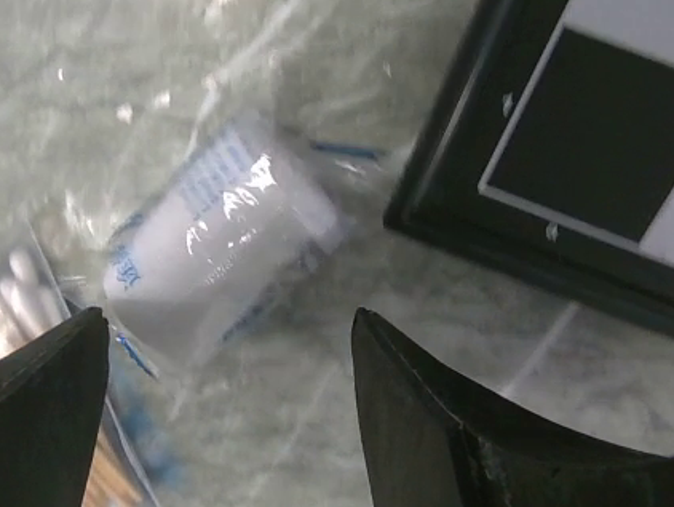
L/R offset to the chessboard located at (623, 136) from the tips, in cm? right by 8 cm
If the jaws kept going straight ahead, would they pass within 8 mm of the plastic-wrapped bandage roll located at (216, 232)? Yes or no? no
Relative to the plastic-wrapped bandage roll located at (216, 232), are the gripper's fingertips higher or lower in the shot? lower
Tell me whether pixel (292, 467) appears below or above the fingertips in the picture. below
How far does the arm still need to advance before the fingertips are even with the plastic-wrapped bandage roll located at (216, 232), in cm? 1 cm
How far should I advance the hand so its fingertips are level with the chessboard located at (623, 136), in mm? 16 mm
